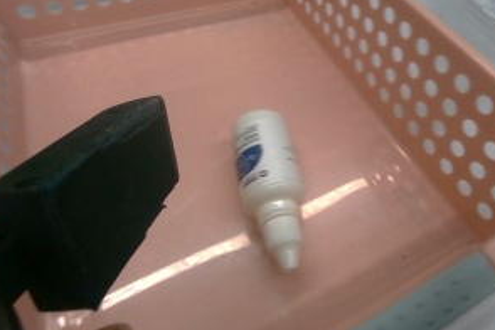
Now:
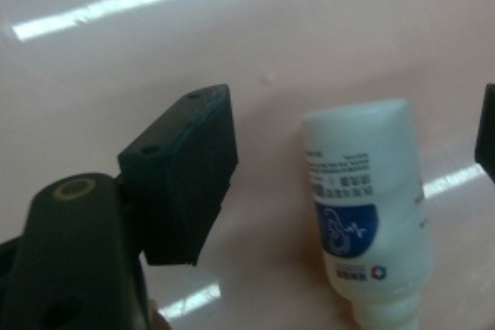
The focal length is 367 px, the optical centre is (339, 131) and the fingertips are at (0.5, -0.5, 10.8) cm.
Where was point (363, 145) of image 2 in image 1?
[254, 121]
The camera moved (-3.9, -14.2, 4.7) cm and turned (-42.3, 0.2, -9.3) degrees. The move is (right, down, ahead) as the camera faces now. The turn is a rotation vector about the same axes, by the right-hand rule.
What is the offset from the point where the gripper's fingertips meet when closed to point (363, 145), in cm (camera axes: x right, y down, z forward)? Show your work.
In image 1: (254, 121)
Lens distortion: small
Without the rotation = (254, 121) rotated by (42.3, -0.2, 9.3) degrees = (251, -244)
Parallax in y = -244 − 145 = -389 px
Pixels from centre = -244 − 131 = -375 px
Depth = (focal length × move down − pixels from centre × move ahead) / parallax = (367 × (-14.2) − (-375) × 4.7) / (-389) = (-5211.4 − (-1762.5)) / (-389) = -3448.9 / (-389) = 8.9 cm
Right of the camera = (x − centre x) × depth / focal length = (363 − 339) × 8.9 / 367 = 0.6 cm
Down from the camera = (y − centre y) × depth / focal length = (145 − 131) × 8.9 / 367 = 0.3 cm
From the fingertips = (right, down, depth) − fingertips = (0.6, 0.3, 8.9) − (0.5, -0.5, 10.8) = (0.1, 0.8, -1.9) cm
If I closed now, would that point be between the fingertips? yes
